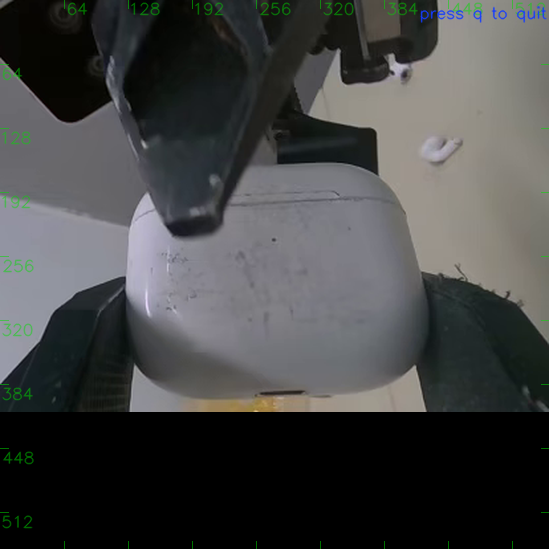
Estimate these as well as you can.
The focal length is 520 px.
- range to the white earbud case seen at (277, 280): 8.6 cm
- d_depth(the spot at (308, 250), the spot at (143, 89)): 2.1 cm
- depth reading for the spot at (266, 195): 9.3 cm
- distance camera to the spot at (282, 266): 8.7 cm
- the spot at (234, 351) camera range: 8.3 cm
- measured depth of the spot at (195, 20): 6.6 cm
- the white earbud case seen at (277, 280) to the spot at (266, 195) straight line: 1.6 cm
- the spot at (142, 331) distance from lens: 8.4 cm
